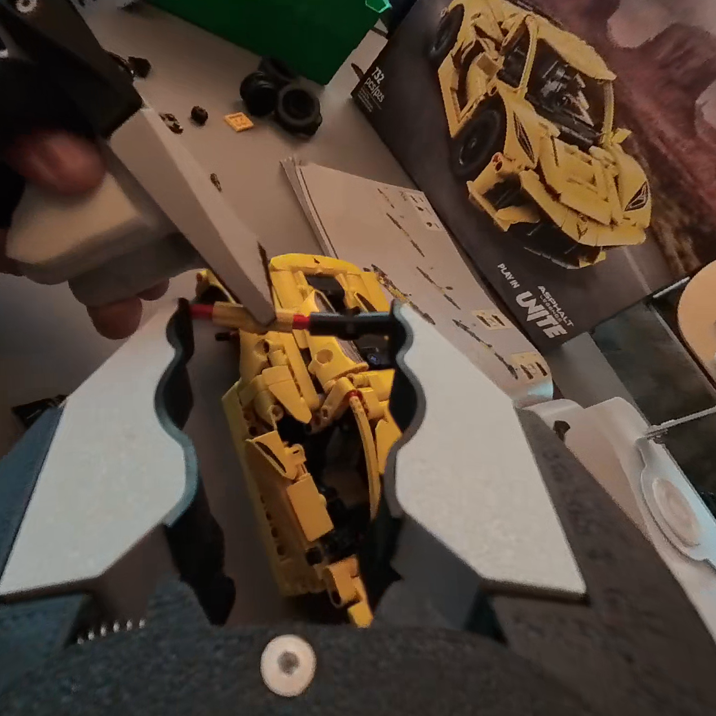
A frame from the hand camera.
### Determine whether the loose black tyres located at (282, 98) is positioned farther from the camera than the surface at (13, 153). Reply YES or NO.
YES

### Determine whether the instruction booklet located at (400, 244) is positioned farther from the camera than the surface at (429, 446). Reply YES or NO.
YES

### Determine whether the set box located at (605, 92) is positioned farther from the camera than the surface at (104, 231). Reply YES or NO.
YES

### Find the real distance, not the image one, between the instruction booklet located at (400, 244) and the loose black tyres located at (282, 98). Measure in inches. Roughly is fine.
I'd say 7 inches.

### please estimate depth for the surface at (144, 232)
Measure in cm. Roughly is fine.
Depth: 12 centimeters.

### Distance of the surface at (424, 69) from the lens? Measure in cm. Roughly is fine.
The surface at (424, 69) sits about 50 centimeters away.

